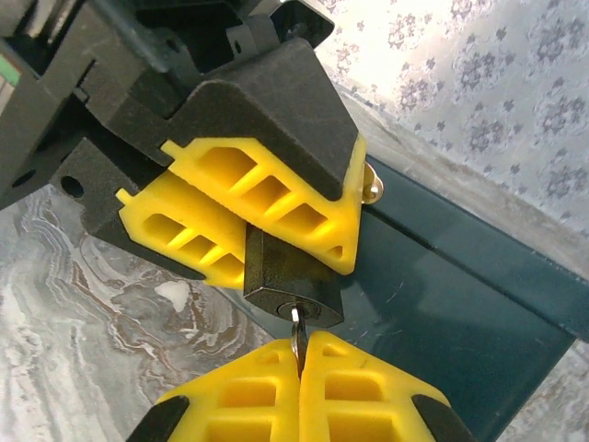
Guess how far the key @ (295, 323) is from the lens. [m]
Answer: Looks like 0.091 m.
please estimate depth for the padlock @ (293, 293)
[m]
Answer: 0.091 m, roughly.
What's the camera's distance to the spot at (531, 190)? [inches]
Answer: Roughly 19.2 in from the viewpoint.
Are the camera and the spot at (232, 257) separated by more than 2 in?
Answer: yes
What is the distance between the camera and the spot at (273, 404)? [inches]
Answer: I'd say 2.6 in.
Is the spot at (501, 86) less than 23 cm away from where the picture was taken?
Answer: no
